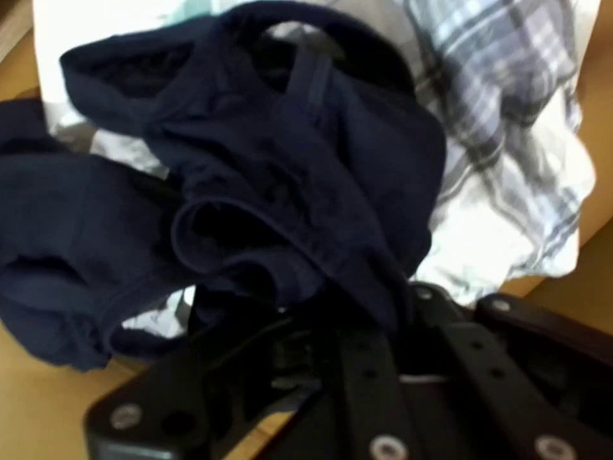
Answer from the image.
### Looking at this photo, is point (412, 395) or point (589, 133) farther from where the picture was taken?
point (589, 133)

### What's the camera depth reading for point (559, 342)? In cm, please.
about 11.1 centimeters

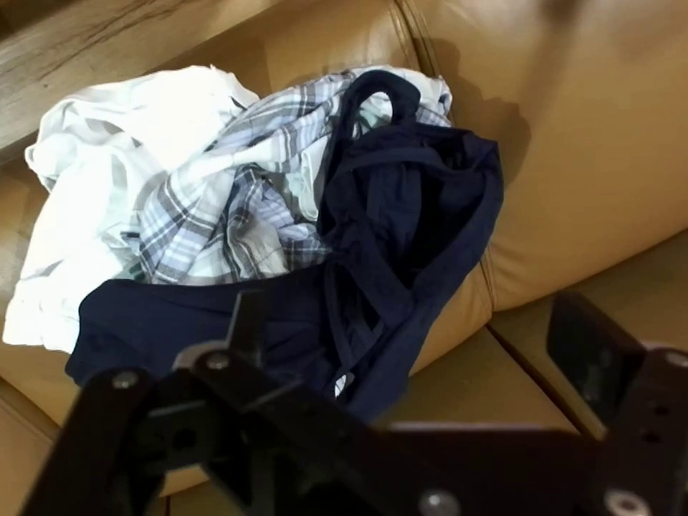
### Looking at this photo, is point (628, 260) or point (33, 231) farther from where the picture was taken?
point (628, 260)

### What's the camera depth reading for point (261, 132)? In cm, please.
about 44.7 centimeters

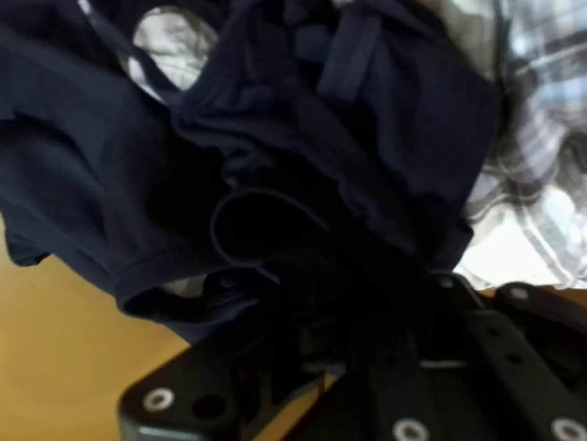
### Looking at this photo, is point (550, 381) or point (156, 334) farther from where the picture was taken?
point (156, 334)

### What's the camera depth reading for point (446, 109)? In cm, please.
about 13.5 centimeters

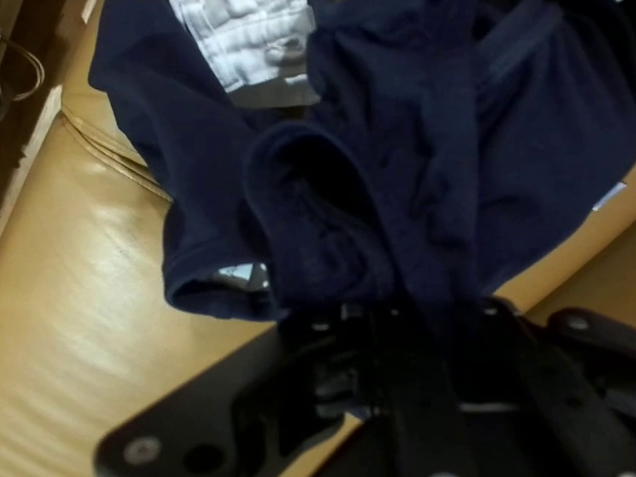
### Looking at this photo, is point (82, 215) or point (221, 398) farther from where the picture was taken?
point (82, 215)

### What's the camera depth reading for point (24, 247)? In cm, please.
about 48.9 centimeters

